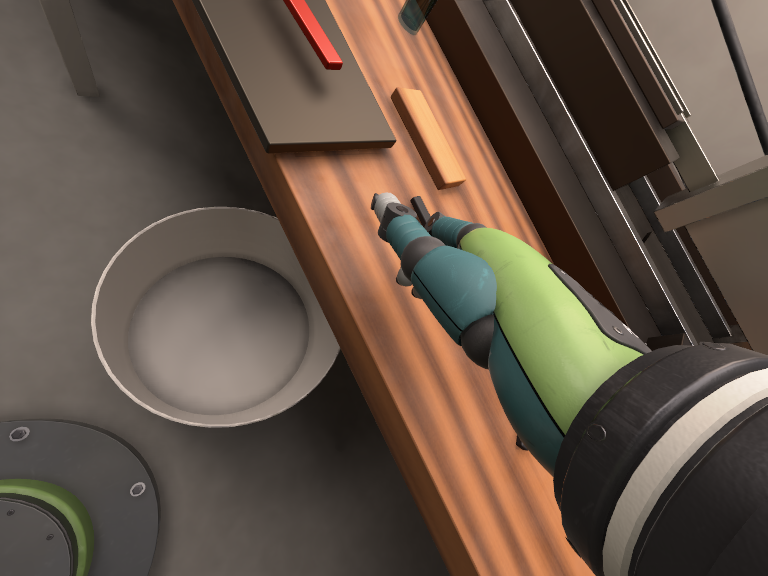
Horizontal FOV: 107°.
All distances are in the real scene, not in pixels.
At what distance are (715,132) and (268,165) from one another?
8.009 ft

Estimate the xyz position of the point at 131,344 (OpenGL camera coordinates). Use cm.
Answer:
(-64.1, -14.4, -72.0)

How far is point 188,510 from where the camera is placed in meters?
0.691

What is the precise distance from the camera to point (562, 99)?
0.458m

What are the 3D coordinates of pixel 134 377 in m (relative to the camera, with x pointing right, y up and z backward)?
(-0.576, -0.207, -0.655)

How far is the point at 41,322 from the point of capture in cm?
65.5

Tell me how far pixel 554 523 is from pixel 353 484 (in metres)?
0.791

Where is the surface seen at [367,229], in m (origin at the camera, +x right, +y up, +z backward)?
(-0.015, 0.054, -0.264)

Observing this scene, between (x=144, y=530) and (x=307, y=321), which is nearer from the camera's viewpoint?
(x=144, y=530)

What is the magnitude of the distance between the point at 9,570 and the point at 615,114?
1.193 meters

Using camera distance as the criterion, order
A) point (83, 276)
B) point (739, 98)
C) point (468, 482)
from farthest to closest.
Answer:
point (739, 98) > point (83, 276) > point (468, 482)

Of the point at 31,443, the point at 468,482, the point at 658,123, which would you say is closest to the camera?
the point at 468,482

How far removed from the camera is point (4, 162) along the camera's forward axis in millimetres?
702

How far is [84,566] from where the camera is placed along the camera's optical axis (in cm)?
52.6

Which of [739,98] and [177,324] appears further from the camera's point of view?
[739,98]

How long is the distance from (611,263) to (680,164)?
0.765 feet

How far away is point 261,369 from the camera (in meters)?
0.860

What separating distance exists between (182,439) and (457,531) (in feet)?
2.577

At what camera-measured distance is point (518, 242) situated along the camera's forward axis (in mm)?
116

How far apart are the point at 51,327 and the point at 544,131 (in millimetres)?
1108

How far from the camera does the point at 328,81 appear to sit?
0.270 metres

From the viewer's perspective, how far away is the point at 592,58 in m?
0.422

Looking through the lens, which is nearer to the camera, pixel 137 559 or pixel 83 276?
pixel 137 559
